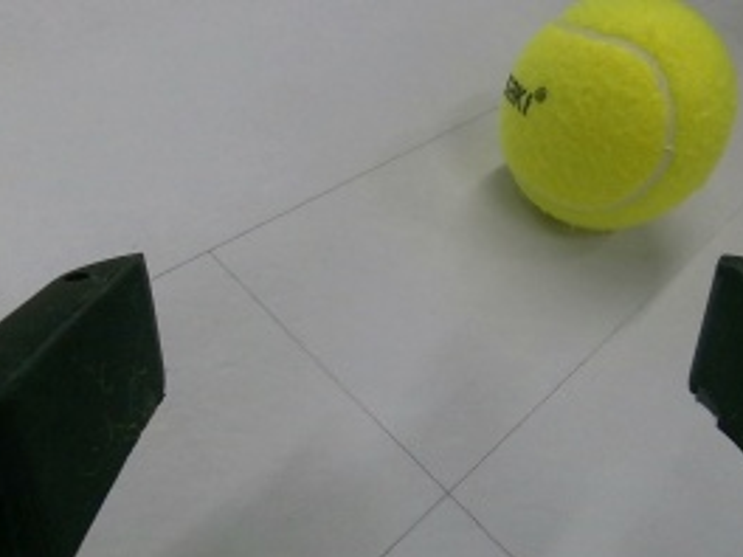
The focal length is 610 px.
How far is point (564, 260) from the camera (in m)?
0.190
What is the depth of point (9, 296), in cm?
14.9
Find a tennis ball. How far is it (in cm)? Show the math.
Pixel: (617, 111)
Endpoints: (502, 115), (733, 115)
Span in pixels = 733 - 502 = 231 px
Actual span ~ 6.1 cm
Distance = focal length * actual span / span in pixels = 610 * 6.1 / 231 = 16.1 cm
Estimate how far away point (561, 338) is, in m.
0.170
